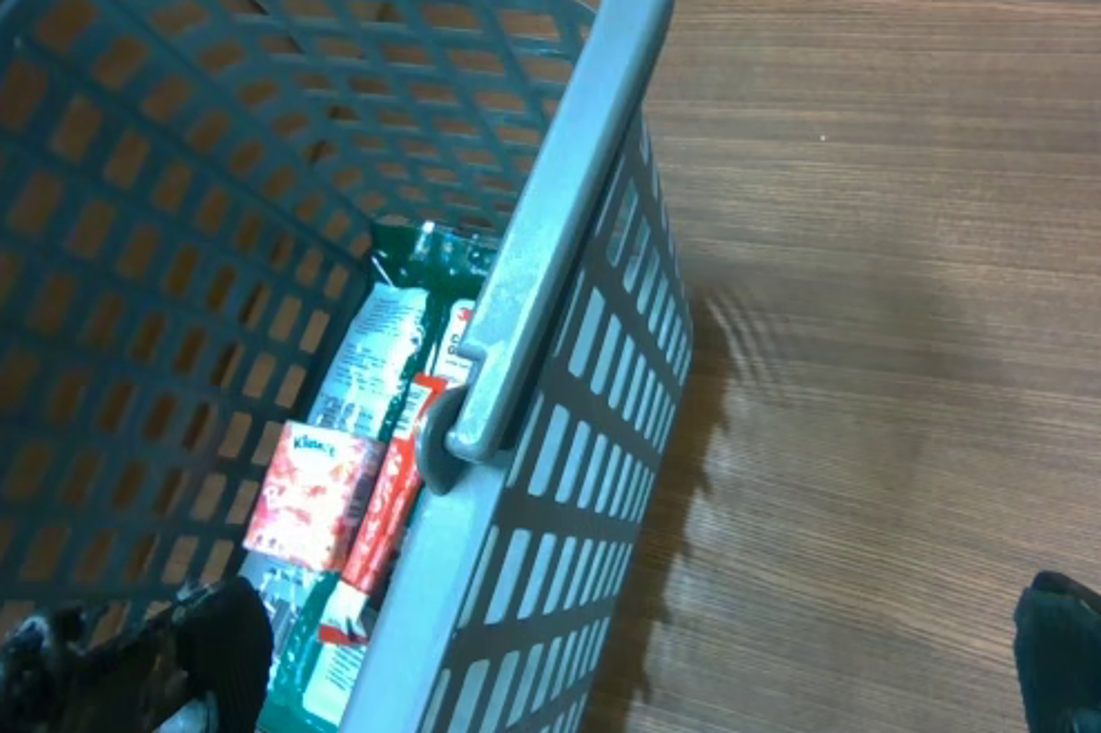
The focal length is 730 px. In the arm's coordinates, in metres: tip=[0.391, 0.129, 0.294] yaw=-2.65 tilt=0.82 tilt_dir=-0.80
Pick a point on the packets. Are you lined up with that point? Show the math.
Packets: at (346, 493)
Where the gripper would land if it went straight down: (806, 608)
Error right in the image ≈ -0.233 m
Error up in the image ≈ 0.056 m
Image right, in the arm's axes = (cos(yaw), sin(yaw)) = (cos(-2.65), sin(-2.65)) = (-0.882, -0.472)
Image up, in the arm's axes = (-sin(yaw), cos(yaw)) = (0.472, -0.882)
Move = error right × image right + error up × image up = -0.233 × (-0.882, -0.472) + 0.056 × (0.472, -0.882) = (0.232, 0.061) m
Target = tip + move = (0.391, 0.129) + (0.232, 0.061) = (0.623, 0.190) m
Length of the move = √(0.232² + 0.061²) = 0.240 m
Lined up (within 0.02 m)? 0.240 ≥ 0.02, so no
